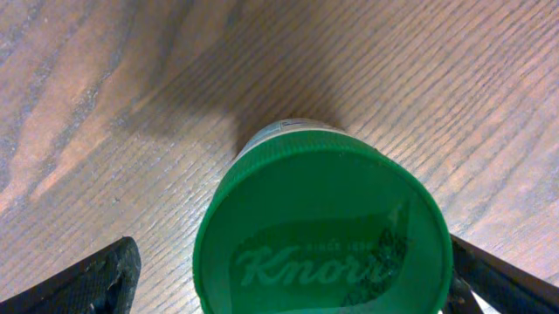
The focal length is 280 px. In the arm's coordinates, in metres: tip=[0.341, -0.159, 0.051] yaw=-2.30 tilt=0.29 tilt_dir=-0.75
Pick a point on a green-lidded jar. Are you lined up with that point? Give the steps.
Green-lidded jar: pixel (323, 239)
Where the gripper would land: (276, 259)
Offset right in the image ≈ 0.012 m
Offset up in the image ≈ 0.016 m
Image right, in the arm's axes = (cos(yaw), sin(yaw)) = (cos(-2.30), sin(-2.30)) = (-0.666, -0.746)
Image up, in the arm's axes = (-sin(yaw), cos(yaw)) = (0.746, -0.666)
Move = offset right × image right + offset up × image up = 0.012 × (-0.666, -0.746) + 0.016 × (0.746, -0.666) = (0.004, -0.020) m
New position = tip + move = (0.341, -0.159) + (0.004, -0.020) = (0.345, -0.179) m
Length of the move = √(0.004² + (-0.020)²) = 0.02040 m
Lined up (within 0.02 m)? 0.02040 ≥ 0.02, so no
